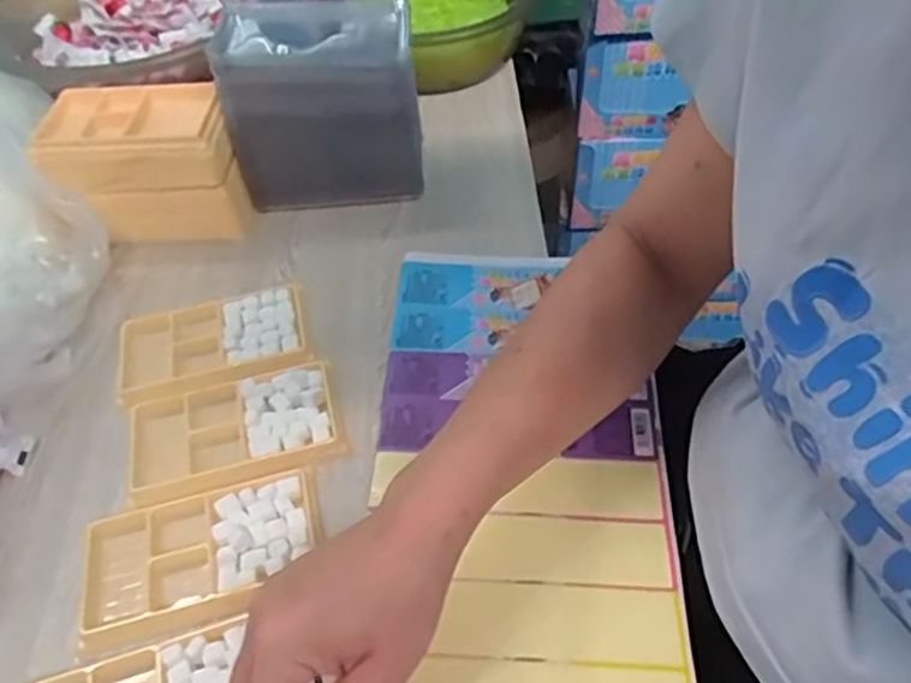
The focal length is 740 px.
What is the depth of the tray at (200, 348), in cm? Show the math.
Endpoints: (118, 366), (303, 320)
True size ≈ 13.1 cm
Apparent size = √((303 − 118)² + (366 − 320)²) = 191 px
Distance from the camera = focal length × true size / apparent size = 740 × 13.1 / 191 = 50.8 cm
